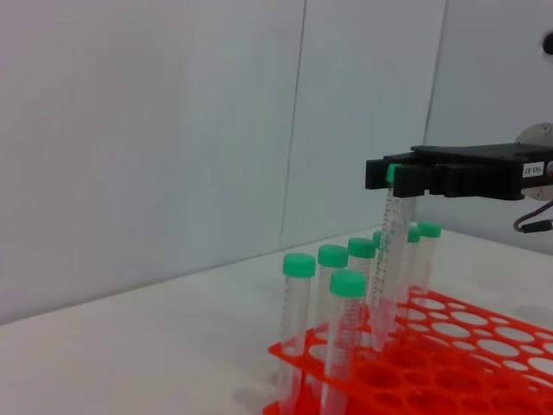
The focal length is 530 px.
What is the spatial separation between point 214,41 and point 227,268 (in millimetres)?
263

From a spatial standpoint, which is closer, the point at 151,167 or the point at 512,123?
the point at 151,167

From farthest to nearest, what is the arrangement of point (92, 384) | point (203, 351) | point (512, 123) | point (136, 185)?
point (512, 123) → point (136, 185) → point (203, 351) → point (92, 384)

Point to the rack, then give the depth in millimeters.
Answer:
[449, 365], 357 millimeters

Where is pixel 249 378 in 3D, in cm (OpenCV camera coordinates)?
(-2.1, 13.3, 41.2)

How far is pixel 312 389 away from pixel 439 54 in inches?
29.59

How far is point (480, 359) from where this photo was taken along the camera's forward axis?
1.220ft

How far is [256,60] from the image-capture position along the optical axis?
61.7 centimetres

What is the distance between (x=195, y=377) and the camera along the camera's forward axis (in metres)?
0.406

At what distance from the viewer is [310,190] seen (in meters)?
0.758

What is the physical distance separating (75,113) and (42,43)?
6.3 cm

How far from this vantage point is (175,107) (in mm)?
547

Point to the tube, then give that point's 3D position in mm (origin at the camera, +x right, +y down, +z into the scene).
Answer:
(387,259), at (76, 36, 364)

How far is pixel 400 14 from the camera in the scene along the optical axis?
82.0cm

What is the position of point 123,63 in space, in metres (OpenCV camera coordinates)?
(-0.141, -0.133, 0.491)

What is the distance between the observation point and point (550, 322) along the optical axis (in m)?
0.589

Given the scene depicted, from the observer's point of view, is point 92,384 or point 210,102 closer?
point 92,384

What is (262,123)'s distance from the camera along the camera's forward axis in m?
0.649

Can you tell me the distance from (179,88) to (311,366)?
12.91 inches
